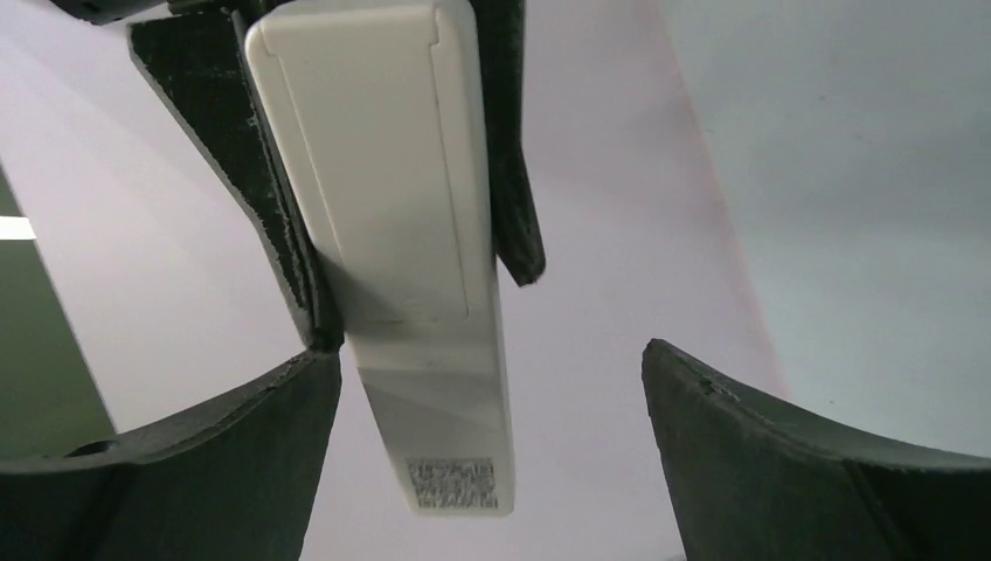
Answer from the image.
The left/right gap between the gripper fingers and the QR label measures 0.5 inches left.
